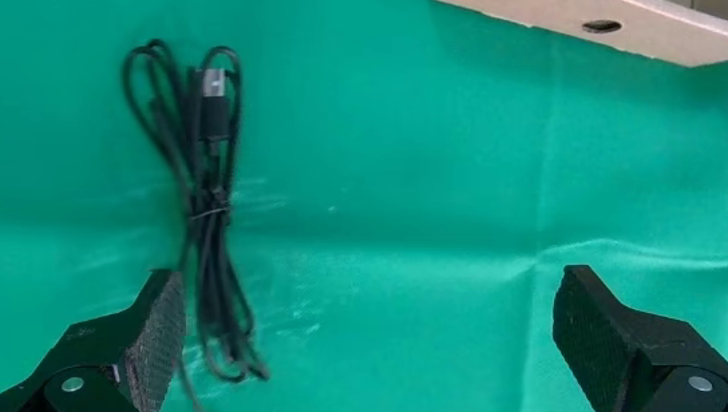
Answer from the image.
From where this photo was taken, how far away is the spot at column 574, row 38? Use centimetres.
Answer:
32.7 cm.
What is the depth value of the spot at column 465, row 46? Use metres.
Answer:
0.305 m.
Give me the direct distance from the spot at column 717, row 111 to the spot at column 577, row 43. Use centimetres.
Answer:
10.8 cm.
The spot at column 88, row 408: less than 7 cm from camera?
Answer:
No.
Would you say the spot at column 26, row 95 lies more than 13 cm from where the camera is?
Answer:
Yes.
